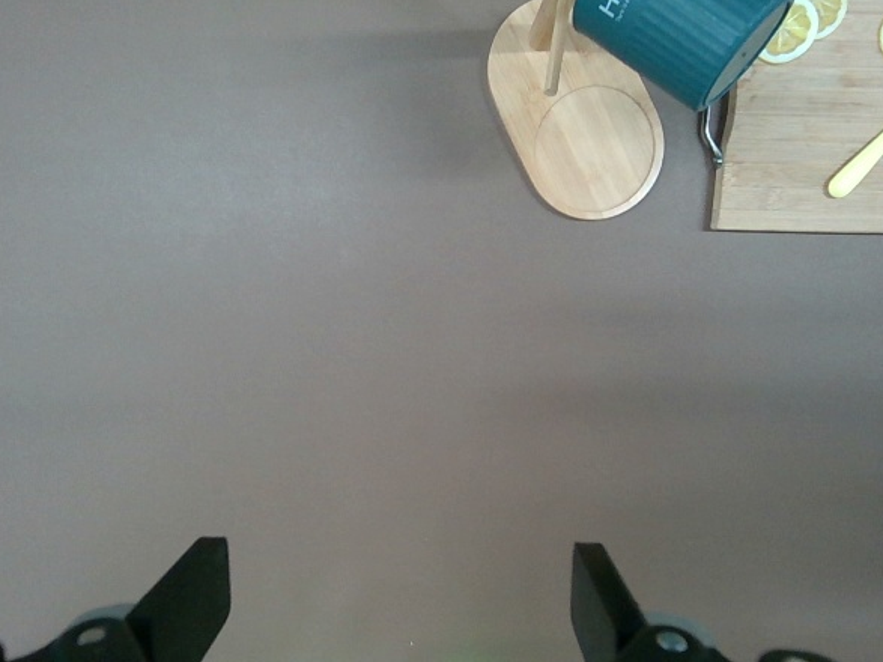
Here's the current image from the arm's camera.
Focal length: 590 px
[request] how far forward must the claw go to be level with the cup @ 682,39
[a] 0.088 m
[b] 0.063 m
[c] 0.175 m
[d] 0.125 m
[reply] [c] 0.175 m
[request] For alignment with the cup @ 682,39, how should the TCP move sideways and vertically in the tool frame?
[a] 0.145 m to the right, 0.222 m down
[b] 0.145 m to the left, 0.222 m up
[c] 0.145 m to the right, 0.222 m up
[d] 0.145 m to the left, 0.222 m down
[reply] [c] 0.145 m to the right, 0.222 m up
